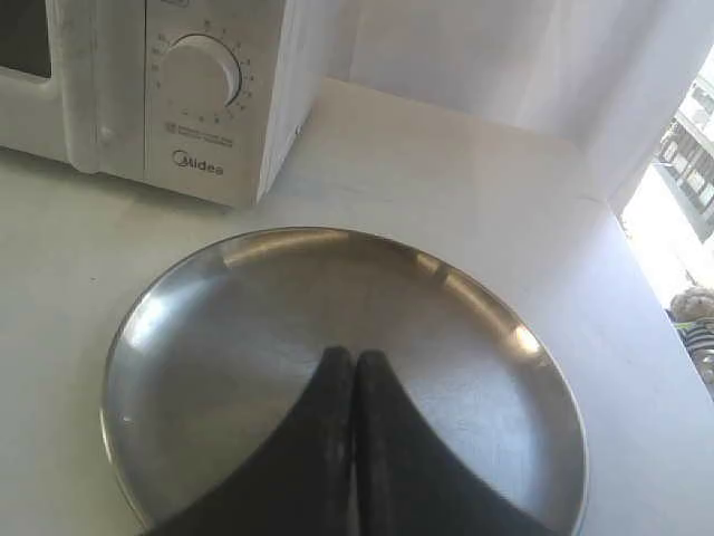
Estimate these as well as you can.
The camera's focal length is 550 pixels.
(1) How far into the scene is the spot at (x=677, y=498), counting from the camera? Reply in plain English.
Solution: The z-distance from the camera to the spot at (x=677, y=498) is 27.6 cm.
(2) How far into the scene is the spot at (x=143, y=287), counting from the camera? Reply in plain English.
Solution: The z-distance from the camera to the spot at (x=143, y=287) is 32.4 cm.
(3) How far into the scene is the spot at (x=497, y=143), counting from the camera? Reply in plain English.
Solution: The z-distance from the camera to the spot at (x=497, y=143) is 59.8 cm.
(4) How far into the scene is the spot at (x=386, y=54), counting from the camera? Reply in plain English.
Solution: The z-distance from the camera to the spot at (x=386, y=54) is 68.7 cm.
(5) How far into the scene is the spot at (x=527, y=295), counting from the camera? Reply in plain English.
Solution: The z-distance from the camera to the spot at (x=527, y=295) is 39.0 cm.
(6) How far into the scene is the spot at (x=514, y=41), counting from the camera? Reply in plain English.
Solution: The z-distance from the camera to the spot at (x=514, y=41) is 64.7 cm.
